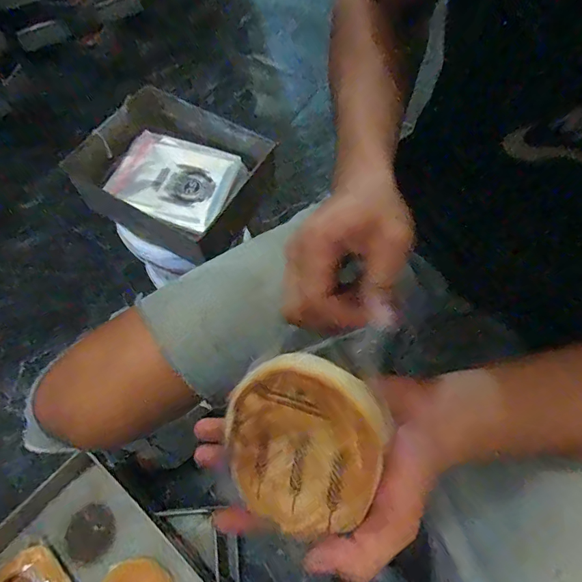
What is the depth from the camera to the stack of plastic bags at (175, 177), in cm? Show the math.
Opposite edges: (123, 157), (231, 201)
True span across the line of sight ≈ 18.9 cm
Span in the image = sqrt((231 - 123)^2 + (201 - 157)^2) = 117 px
Focal length ≈ 410 px
Distance = focal length * true span / span in the image = 410 * 18.9 / 117 = 66.2 cm
